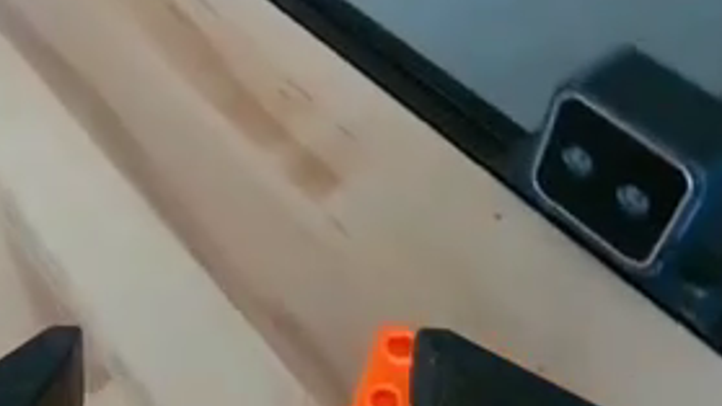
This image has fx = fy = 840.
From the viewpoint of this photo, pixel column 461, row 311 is 26 cm away.
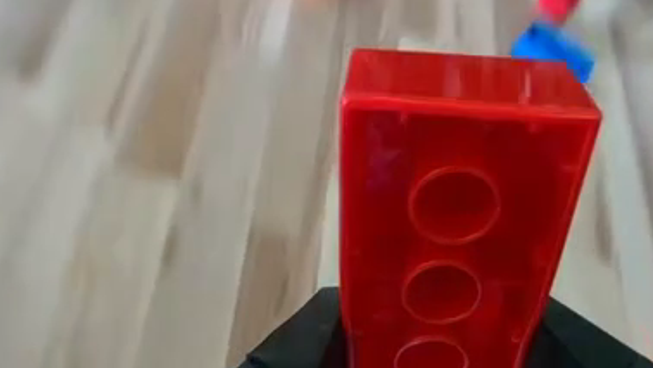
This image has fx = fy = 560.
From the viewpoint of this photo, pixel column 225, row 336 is 30 cm away.
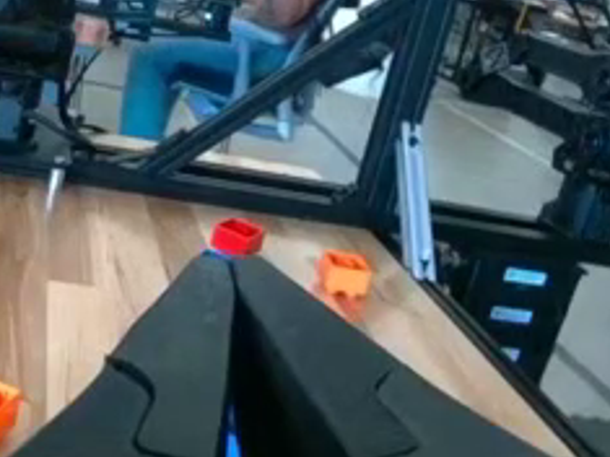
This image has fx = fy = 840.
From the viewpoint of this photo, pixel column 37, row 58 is 69 cm away.
